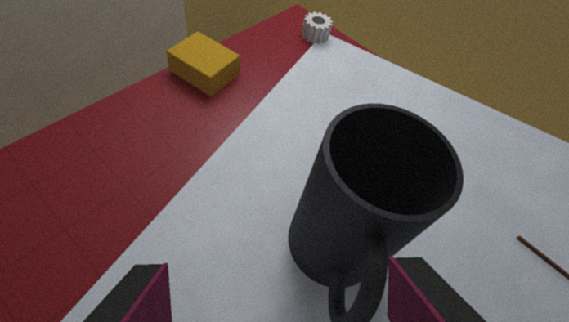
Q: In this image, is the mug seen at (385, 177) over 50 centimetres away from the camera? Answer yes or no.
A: No.
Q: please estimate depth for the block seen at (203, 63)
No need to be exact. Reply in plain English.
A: Depth: 30 centimetres.
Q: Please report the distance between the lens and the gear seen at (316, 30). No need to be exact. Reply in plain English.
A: Somewhere near 37 centimetres.
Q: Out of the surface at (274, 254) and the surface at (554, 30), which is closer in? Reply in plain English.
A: The surface at (274, 254) is closer.
